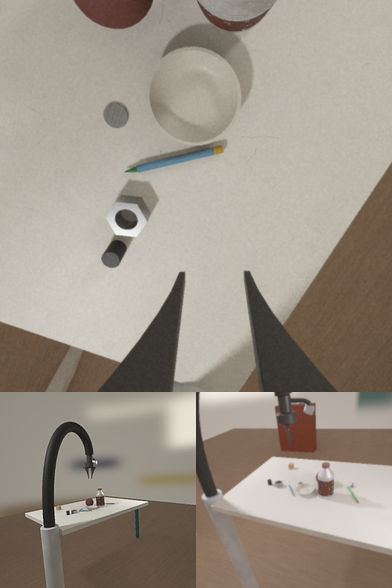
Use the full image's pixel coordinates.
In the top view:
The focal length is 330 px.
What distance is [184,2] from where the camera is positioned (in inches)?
11.52

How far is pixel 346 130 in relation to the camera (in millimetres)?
319

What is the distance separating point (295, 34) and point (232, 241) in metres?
0.22

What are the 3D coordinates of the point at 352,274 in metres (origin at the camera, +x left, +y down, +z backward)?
(-0.681, 0.338, -1.395)

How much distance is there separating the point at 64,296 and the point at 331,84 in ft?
1.29

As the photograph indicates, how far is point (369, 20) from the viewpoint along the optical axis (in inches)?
11.14

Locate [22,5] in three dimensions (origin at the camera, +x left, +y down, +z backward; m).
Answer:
(0.155, -0.170, -0.307)

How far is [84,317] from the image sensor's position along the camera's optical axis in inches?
17.19

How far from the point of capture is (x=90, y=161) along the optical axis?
1.167ft

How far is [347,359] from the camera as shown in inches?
62.00

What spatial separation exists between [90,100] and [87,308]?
259 mm

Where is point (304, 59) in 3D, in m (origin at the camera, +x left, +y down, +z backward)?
(-0.100, -0.126, -0.300)

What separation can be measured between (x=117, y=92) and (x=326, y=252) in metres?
0.28

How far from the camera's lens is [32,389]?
5.979 feet

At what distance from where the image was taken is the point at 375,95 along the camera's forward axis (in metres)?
0.30

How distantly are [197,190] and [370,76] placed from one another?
0.658 ft

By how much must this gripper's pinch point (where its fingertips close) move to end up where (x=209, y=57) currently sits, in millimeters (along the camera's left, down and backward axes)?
(-5, -152, -172)

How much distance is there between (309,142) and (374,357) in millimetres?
1665

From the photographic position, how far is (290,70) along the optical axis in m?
0.30
